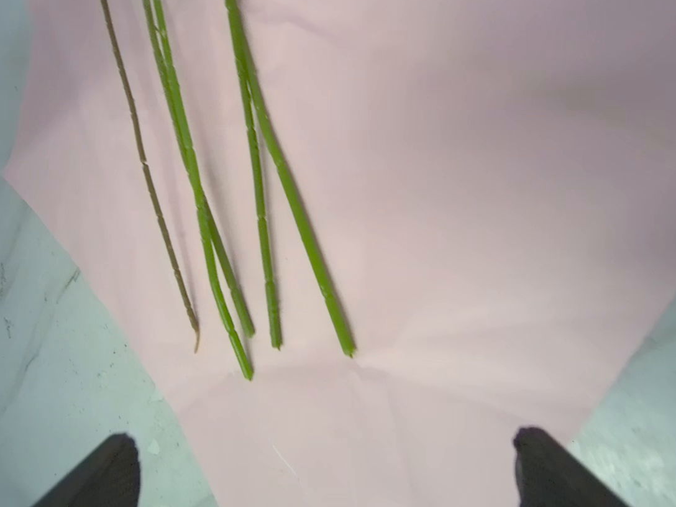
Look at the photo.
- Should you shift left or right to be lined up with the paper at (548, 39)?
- Easy: right.
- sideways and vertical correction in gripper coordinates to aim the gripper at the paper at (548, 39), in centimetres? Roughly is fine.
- Go 9 centimetres to the right and 7 centimetres up.
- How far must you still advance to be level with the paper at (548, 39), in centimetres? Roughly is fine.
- 11 centimetres or so.
